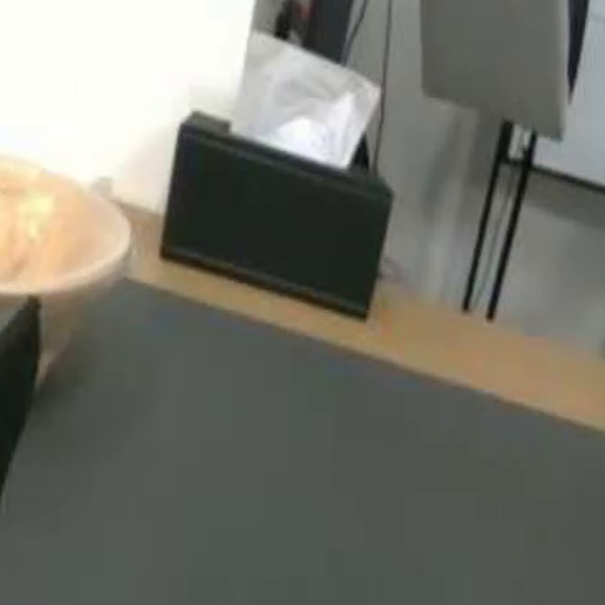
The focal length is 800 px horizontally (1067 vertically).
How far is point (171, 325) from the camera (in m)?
0.583
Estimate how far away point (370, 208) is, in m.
0.707
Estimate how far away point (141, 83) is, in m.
0.836
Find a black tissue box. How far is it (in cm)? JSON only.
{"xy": [256, 214], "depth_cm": 70.6}
